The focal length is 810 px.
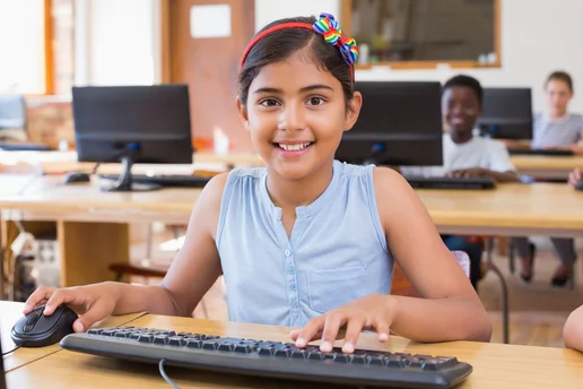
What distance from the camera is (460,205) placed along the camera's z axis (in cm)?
237

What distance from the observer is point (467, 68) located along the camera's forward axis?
6074 millimetres

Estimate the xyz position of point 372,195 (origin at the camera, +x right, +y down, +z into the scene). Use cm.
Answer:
(13, 0, 132)

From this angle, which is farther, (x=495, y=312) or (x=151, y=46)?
(x=151, y=46)

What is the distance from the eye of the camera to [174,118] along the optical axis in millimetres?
2813

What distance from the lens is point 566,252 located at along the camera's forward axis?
448 centimetres

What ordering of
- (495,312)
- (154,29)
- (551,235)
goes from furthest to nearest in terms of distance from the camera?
(154,29) → (495,312) → (551,235)

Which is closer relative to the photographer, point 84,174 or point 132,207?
point 132,207

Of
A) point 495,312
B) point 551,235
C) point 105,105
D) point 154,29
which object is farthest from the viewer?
point 154,29

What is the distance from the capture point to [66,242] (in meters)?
2.70

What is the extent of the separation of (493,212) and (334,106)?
1.08 metres

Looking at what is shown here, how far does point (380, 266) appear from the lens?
1340 millimetres

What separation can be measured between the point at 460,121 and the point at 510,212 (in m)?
1.50

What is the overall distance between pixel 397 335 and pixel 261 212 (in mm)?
386

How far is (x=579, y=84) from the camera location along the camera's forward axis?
588 centimetres

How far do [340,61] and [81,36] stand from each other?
6.00 metres

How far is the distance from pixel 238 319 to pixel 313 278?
0.16 m

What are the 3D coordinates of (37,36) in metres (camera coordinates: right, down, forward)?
(-2.16, -1.34, 6.86)

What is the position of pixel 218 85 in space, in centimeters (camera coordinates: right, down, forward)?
(-62, -93, 687)

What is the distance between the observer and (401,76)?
20.4ft

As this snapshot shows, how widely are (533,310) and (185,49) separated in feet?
13.4

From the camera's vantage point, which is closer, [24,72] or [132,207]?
[132,207]

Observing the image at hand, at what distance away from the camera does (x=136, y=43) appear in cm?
681
